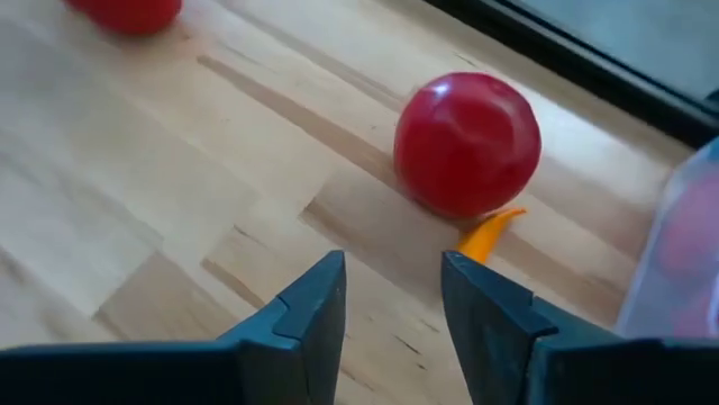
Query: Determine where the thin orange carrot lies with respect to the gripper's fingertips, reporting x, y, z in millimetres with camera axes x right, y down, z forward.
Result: (53, -4, 77)
